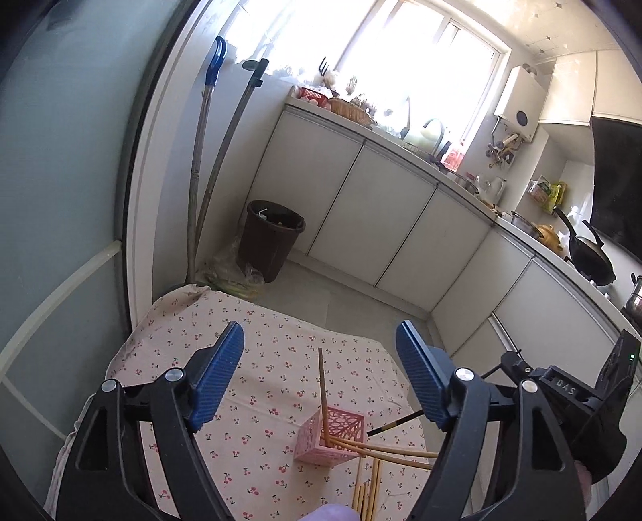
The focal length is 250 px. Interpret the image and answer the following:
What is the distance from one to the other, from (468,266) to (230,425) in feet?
4.310

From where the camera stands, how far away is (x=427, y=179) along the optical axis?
104.3 centimetres

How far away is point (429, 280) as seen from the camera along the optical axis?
1.273 metres

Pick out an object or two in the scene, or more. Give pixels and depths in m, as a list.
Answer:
- brown waste bin (269, 241): 0.952 m
- cherry-print cloth (249, 401): 0.364 m
- pink lattice holder (331, 439): 0.300 m

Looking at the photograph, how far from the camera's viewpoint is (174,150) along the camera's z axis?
42.6 cm

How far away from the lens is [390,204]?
1.118 m

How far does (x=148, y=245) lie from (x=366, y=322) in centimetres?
104.0

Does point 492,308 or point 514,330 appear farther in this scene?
point 492,308

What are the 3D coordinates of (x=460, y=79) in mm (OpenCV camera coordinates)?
(1045, -1370, 1248)

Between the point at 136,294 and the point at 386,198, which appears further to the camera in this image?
the point at 386,198

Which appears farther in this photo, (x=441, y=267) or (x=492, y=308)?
(x=441, y=267)

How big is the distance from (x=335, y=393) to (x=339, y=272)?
89.9 cm

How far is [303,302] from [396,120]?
1.334m

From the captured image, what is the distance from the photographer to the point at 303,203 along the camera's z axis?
115.9cm

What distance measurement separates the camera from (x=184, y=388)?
6.9cm

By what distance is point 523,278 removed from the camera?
0.772 metres

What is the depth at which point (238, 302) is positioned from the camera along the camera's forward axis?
0.556 meters

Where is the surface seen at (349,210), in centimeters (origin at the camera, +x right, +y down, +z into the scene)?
(13.4, -24.5, 115.3)
